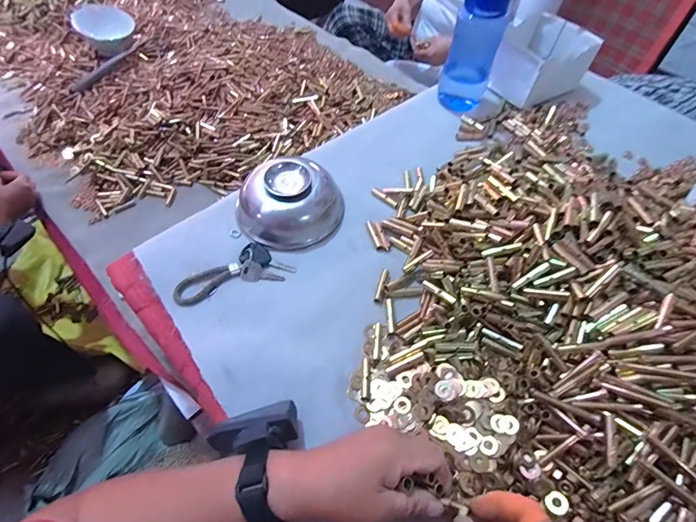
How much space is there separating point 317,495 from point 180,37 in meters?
1.217

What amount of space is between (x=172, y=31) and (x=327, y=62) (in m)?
0.472

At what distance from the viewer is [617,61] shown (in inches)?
51.94

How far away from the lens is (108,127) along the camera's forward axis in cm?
89.1

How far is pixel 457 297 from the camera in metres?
0.436

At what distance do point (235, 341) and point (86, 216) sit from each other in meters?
0.559

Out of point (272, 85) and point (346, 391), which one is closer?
point (346, 391)

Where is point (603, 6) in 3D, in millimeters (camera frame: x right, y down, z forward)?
(860, -857, 1302)

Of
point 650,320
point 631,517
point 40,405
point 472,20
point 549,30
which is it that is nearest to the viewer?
point 631,517

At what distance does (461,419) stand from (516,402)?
0.057 metres

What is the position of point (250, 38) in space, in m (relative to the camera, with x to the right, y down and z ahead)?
(-0.273, -0.622, 1.081)

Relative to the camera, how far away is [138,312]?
44.8 centimetres

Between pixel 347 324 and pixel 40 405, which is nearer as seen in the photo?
pixel 347 324

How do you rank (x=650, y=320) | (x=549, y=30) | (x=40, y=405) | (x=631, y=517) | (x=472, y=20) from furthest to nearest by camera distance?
(x=40, y=405) → (x=549, y=30) → (x=472, y=20) → (x=650, y=320) → (x=631, y=517)

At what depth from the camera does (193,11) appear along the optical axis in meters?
1.240

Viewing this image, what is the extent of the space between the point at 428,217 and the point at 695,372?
30.2 centimetres

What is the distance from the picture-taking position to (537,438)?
362mm

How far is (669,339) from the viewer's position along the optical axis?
35.5 centimetres

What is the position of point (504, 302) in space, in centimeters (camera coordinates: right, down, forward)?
(17.1, 4.6, 42.4)

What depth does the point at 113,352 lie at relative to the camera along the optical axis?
2.987 ft

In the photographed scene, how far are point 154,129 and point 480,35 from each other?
67.1 cm

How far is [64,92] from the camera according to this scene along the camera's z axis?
937 millimetres
